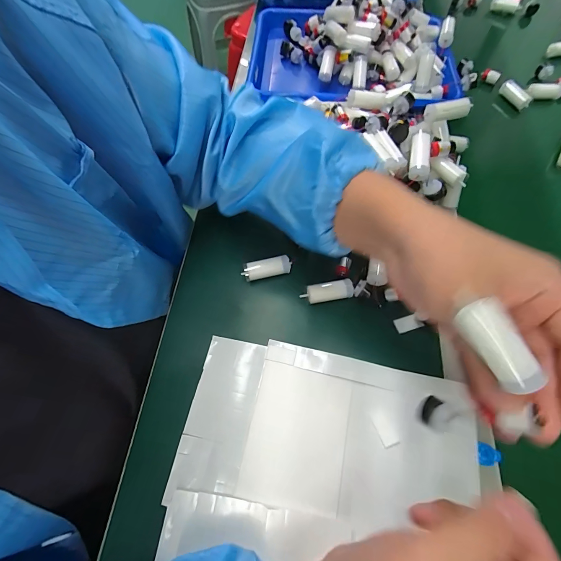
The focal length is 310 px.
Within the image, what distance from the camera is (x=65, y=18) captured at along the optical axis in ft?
0.55

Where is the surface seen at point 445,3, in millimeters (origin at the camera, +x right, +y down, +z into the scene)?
(430, -724, 816)

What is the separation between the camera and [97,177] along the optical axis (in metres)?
0.22

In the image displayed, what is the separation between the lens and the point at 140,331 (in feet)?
0.92

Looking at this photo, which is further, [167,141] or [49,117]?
[167,141]

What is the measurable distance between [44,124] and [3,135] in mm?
32

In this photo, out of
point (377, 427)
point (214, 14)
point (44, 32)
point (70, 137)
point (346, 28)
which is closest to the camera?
point (44, 32)

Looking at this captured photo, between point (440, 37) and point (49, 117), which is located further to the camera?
point (440, 37)

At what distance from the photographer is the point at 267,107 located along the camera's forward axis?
0.28 m

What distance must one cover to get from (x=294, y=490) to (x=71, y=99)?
1.084 ft

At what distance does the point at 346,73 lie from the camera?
51.4cm

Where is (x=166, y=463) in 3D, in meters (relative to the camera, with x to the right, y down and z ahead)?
(-0.116, 0.185, 0.316)

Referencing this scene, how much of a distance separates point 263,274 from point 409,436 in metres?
0.21

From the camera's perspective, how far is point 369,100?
1.360 ft

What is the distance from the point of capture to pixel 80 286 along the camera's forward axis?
0.22 metres

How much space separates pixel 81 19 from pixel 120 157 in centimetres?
7.6

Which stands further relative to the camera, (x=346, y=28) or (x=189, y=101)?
(x=346, y=28)

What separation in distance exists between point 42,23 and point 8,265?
0.411ft

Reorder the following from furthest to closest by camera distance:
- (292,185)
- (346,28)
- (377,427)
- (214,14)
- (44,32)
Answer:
1. (214,14)
2. (346,28)
3. (377,427)
4. (292,185)
5. (44,32)

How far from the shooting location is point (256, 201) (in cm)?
28.7

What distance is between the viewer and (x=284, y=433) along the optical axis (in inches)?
11.61

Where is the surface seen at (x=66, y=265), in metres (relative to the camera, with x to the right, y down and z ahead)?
(-0.140, -0.010, 0.204)

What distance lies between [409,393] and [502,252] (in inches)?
6.84
